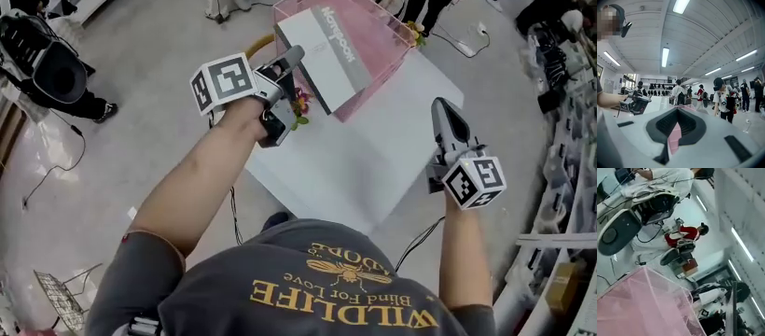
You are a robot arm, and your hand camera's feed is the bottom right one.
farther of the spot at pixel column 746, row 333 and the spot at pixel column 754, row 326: the spot at pixel column 754, row 326
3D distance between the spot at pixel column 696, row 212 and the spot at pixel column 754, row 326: 6.02m
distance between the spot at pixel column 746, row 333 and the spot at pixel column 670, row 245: 2.85m
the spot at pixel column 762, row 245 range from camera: 2.85m
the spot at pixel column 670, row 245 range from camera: 2.64m
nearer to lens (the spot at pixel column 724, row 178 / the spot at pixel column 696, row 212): the spot at pixel column 724, row 178
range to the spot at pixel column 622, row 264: 2.43m
